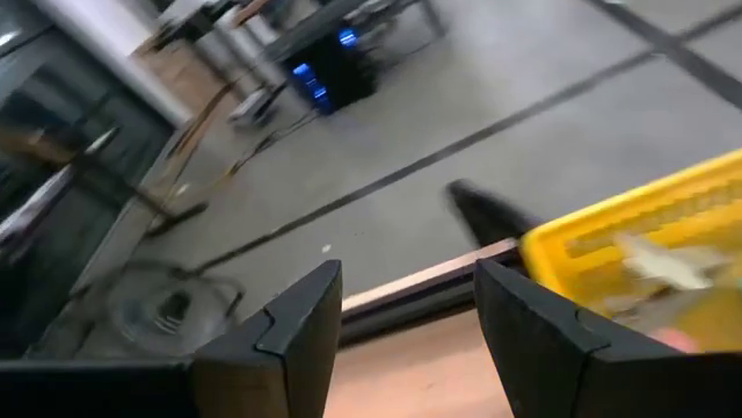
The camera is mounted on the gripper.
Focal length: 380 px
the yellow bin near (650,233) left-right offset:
12.2 cm right.
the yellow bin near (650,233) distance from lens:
18.1 cm.
